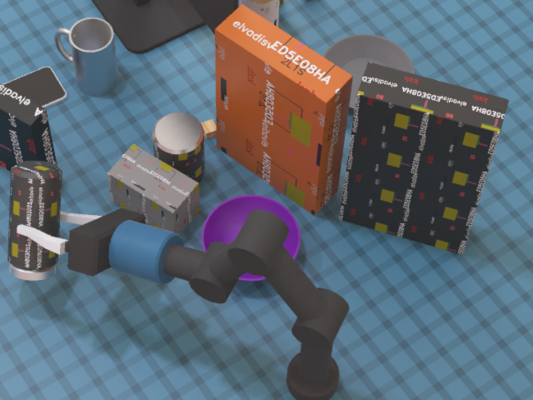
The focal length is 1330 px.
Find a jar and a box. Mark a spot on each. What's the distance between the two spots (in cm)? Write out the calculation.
Jar: pixel (35, 213), depth ≈ 176.9 cm
Box: pixel (154, 190), depth ≈ 189.3 cm
Difference in the image plane ≈ 15.2 cm
Depth difference = 189.3 - 176.9 = 12.4 cm
Straight-line distance = √(difference in the image plane² + depth difference²) = √(15.2² + 12.4²) = 19.6 cm
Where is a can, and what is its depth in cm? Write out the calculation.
Location: (181, 143)
Edge pixels: (178, 112), (178, 170)
Size in the image = 170 - 112 = 58 px
Actual size ≈ 8.4 cm
Distance from the camera = focal length · actual size / size in the image = 1330 · 8.4 / 58 = 192.6 cm
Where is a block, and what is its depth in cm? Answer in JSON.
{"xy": [209, 128], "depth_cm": 202.7}
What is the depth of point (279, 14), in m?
2.167
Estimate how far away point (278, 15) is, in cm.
209.3
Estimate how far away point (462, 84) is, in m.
2.102
